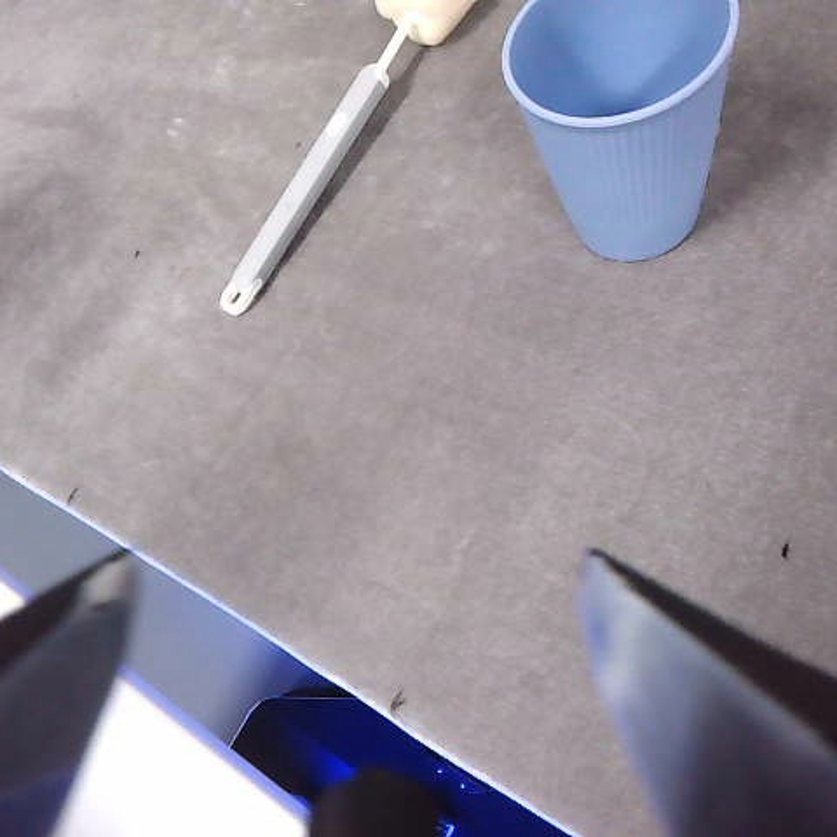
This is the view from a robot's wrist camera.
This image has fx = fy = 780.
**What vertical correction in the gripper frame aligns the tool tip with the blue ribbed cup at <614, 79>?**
8.5 centimetres up

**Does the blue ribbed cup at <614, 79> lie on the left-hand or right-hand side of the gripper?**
right

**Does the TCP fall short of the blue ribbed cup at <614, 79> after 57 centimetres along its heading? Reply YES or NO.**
NO

